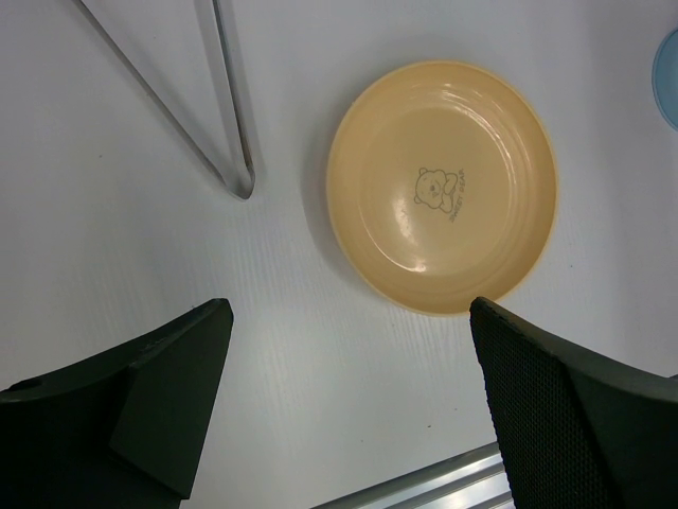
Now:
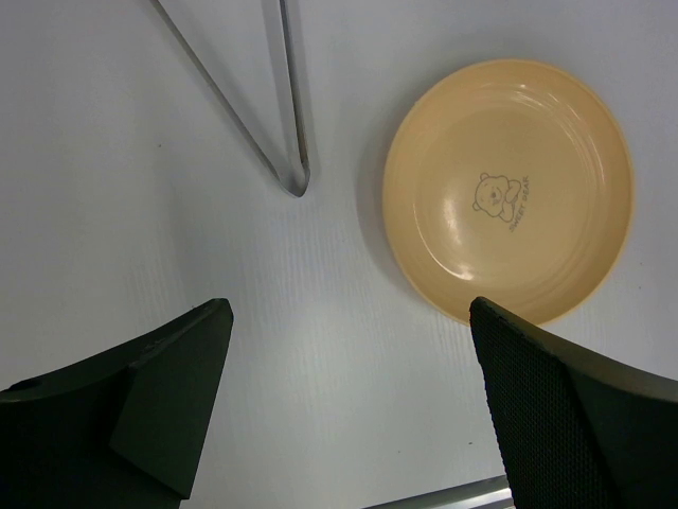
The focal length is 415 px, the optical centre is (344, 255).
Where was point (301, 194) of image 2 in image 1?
[248, 197]
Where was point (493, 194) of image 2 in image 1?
[432, 187]
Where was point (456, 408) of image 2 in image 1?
[414, 394]
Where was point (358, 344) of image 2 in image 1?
[315, 340]
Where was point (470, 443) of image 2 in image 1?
[430, 426]
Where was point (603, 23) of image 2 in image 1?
[517, 27]
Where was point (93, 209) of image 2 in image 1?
[32, 225]
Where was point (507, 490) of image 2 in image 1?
[469, 467]
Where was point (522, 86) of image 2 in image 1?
[448, 85]
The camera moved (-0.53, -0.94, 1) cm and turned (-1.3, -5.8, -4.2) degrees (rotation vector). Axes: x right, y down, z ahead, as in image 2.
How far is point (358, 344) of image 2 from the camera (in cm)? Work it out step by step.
Same point in image 1: (315, 340)
Lens distortion: small
Without the rotation = (315, 340) rotated by (1.3, 5.8, 4.2) degrees = (351, 329)
Shift in y = 329 - 344 = -15 px
Pixels from centre = 329 - 255 = 74 px
Depth = (focal length * move down - pixels from centre * move ahead) / shift = (415 * (-0.94) - 74 * 1) / (-15) = (-390.1 - 74) / (-15) = -464.1 / (-15) = 30.9 cm
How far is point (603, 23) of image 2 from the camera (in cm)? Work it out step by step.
Same point in image 1: (517, 27)
Lens distortion: small
Without the rotation = (517, 27) rotated by (1.3, 5.8, 4.2) degrees = (589, 18)
Shift in x = 589 - 603 = -14 px
Pixels from centre = 589 - 344 = 245 px
Depth = (focal length * move right - pixels from centre * move ahead) / shift = (415 * (-0.53) - 245 * 1) / (-14) = (-219.95 - 245) / (-14) = -464.95 / (-14) = 33.2 cm
